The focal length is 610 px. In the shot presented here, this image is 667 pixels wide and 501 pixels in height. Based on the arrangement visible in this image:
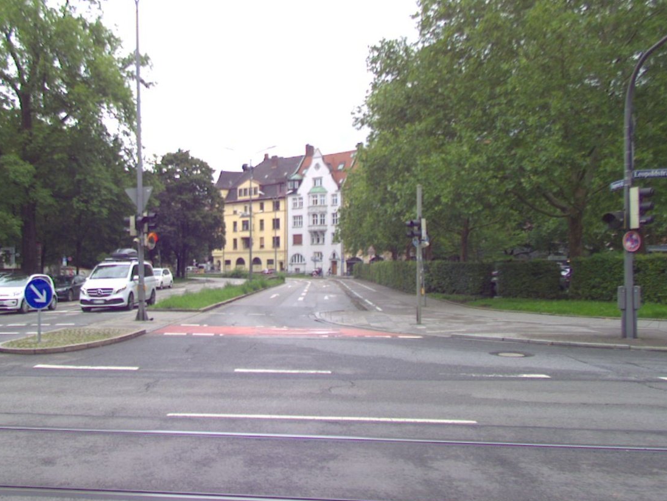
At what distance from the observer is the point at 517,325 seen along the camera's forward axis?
52.2ft

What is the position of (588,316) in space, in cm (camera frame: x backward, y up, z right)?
(-1850, -180, 704)

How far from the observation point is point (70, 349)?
10.7m

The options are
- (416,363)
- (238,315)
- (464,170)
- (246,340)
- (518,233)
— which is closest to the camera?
(416,363)

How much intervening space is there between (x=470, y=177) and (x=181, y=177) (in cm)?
5690

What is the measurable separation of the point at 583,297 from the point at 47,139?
96.0 ft

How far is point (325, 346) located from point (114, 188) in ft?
92.8

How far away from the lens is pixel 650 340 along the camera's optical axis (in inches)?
529

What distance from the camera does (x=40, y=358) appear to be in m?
9.11

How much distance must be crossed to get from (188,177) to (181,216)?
5.17 metres

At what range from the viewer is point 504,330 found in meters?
14.6

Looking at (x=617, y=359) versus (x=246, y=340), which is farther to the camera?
(x=246, y=340)

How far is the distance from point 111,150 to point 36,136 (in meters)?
5.10

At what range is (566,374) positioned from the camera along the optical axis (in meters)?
8.77

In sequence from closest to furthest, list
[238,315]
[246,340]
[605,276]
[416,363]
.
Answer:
[416,363]
[246,340]
[238,315]
[605,276]

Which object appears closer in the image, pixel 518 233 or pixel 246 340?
pixel 246 340

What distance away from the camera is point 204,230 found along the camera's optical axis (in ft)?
255

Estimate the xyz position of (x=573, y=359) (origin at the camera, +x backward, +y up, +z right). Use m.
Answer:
(-10.58, -1.72, 3.81)

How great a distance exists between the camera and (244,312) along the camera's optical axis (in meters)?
20.6

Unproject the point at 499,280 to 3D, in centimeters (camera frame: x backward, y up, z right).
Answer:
(-2857, -133, 721)

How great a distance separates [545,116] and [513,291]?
8455mm

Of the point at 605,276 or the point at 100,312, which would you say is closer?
the point at 100,312

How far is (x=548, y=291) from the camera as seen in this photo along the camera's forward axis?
26.5 metres
